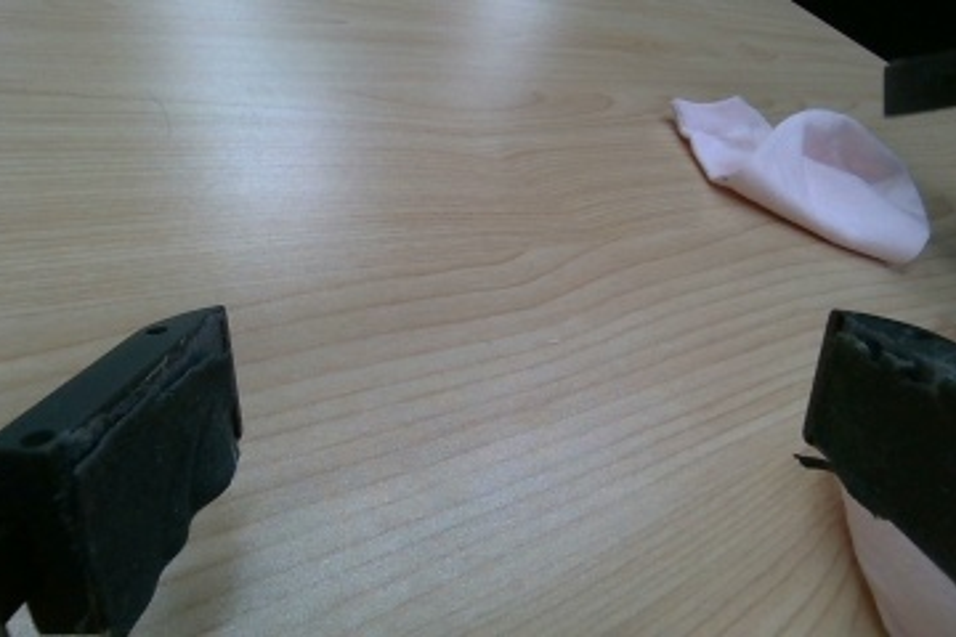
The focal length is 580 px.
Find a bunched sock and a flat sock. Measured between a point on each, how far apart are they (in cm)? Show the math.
Bunched sock: at (816, 171), depth ~ 26.0 cm
Flat sock: at (920, 585), depth ~ 10.8 cm
Difference in the image plane ~ 13.9 cm
Depth difference = 26.0 - 10.8 = 15.2 cm
Straight-line distance = sqrt(difference in the image plane**2 + depth difference**2) = sqrt(13.9**2 + 15.2**2) = 20.6 cm
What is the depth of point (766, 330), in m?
0.194
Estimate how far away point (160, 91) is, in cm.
18.7
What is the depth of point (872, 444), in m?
0.077
